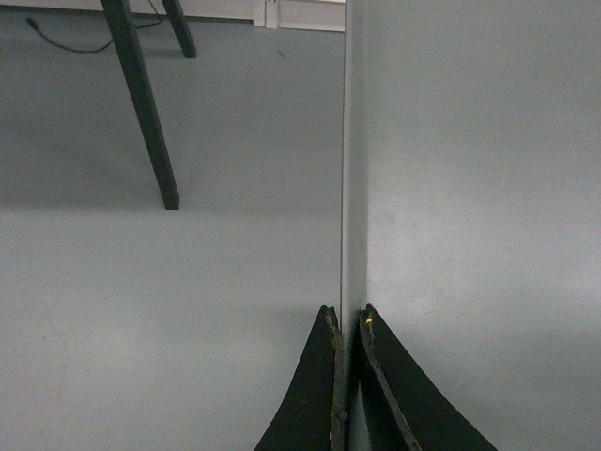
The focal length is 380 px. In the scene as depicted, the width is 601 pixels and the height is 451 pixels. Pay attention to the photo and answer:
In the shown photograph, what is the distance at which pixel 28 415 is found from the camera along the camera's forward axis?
0.790 metres

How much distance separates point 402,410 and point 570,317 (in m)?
0.076

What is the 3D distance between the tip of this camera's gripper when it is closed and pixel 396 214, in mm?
38

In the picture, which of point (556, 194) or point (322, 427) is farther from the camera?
point (556, 194)

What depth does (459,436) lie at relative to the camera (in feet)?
0.200

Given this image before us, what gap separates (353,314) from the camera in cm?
9.2

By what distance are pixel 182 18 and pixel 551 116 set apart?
4.360ft

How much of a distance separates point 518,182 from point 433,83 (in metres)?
0.045

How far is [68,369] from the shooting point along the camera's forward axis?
82.7 centimetres

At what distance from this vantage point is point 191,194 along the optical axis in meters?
1.088

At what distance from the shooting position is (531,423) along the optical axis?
3.94 inches

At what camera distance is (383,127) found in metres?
0.128

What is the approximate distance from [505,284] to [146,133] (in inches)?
36.11

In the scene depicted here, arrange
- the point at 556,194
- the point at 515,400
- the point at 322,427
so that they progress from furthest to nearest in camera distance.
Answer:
the point at 556,194, the point at 515,400, the point at 322,427

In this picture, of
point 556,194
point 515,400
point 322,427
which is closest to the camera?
point 322,427

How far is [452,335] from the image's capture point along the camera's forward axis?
105 mm

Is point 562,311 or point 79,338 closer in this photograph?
point 562,311

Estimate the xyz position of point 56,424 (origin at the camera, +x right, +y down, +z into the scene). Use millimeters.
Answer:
(-528, 398, 786)

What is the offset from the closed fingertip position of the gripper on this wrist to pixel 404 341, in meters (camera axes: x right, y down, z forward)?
(0.017, 0.007, 0.005)

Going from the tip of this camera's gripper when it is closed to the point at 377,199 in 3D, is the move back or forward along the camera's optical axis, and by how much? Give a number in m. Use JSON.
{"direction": "forward", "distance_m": 0.022}

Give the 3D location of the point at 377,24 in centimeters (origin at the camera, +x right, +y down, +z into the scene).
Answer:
(2.4, -7.6, 13.7)

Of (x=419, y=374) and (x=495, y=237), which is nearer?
(x=419, y=374)

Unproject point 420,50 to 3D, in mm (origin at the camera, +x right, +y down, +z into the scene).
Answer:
(39, -66, 135)

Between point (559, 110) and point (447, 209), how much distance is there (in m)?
0.060

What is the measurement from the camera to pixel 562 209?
0.121 meters

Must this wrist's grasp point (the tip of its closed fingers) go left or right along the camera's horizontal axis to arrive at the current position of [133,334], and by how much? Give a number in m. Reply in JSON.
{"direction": "left", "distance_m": 0.433}

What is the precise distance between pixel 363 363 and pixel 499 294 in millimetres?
50
